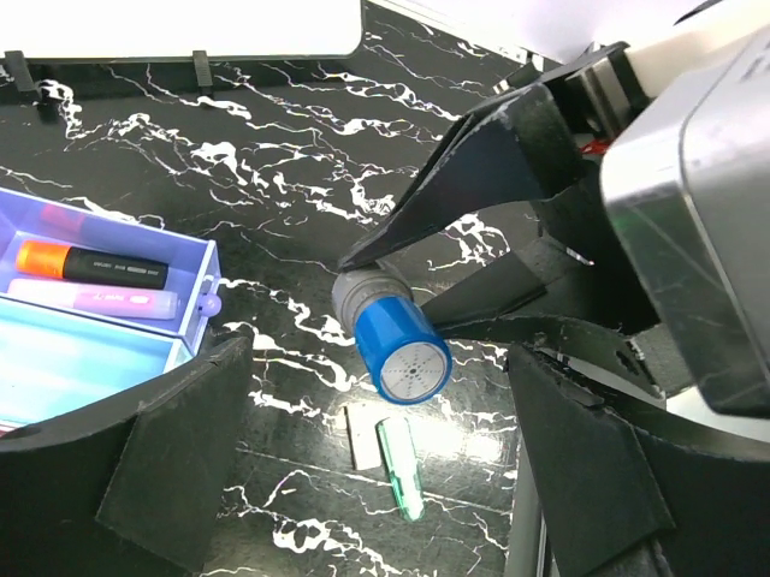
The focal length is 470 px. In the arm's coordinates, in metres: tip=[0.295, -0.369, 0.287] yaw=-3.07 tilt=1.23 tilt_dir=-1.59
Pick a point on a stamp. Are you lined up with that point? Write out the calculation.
Stamp: pixel (403, 349)
Going straight down, the gripper lands at: (380, 353)
Offset right in the image ~ 0.007 m
Offset up in the image ~ 0.000 m
Image right, in the arm's axes = (cos(yaw), sin(yaw)) = (cos(-3.07), sin(-3.07)) = (-0.997, -0.072)
Image up, in the arm's axes = (-sin(yaw), cos(yaw)) = (0.072, -0.997)
Move = offset right * image right + offset up * image up = 0.007 * (-0.997, -0.072) + 0.000 * (0.072, -0.997) = (-0.007, -0.001) m
Target = tip + move = (0.295, -0.369) + (-0.007, -0.001) = (0.288, -0.370) m
Length of the move = sqrt((-0.007)**2 + (-0.001)**2) = 0.007 m
Lined up (within 0.02 m)? 0.007 < 0.02, so yes
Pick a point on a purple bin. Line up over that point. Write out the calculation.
Purple bin: pixel (199, 302)
Going straight down, the gripper lands at: (380, 353)
Offset right in the image ~ -0.088 m
Offset up in the image ~ 0.077 m
Image right, in the arm's axes = (cos(yaw), sin(yaw)) = (cos(-3.07), sin(-3.07)) = (-0.997, -0.072)
Image up, in the arm's axes = (-sin(yaw), cos(yaw)) = (0.072, -0.997)
Move = offset right * image right + offset up * image up = -0.088 * (-0.997, -0.072) + 0.077 * (0.072, -0.997) = (0.093, -0.070) m
Target = tip + move = (0.295, -0.369) + (0.093, -0.070) = (0.388, -0.439) m
Length of the move = sqrt(0.093**2 + (-0.070)**2) = 0.116 m
Already lined up (within 0.02 m)? 0.116 >= 0.02, so no
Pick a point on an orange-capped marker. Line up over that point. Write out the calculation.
Orange-capped marker: pixel (90, 263)
Going straight down, the gripper lands at: (380, 353)
Offset right in the image ~ -0.177 m
Offset up in the image ~ 0.112 m
Image right, in the arm's axes = (cos(yaw), sin(yaw)) = (cos(-3.07), sin(-3.07)) = (-0.997, -0.072)
Image up, in the arm's axes = (-sin(yaw), cos(yaw)) = (0.072, -0.997)
Move = offset right * image right + offset up * image up = -0.177 * (-0.997, -0.072) + 0.112 * (0.072, -0.997) = (0.185, -0.099) m
Target = tip + move = (0.295, -0.369) + (0.185, -0.099) = (0.480, -0.468) m
Length of the move = sqrt(0.185**2 + (-0.099)**2) = 0.210 m
Already lined up (within 0.02 m)? 0.210 >= 0.02, so no
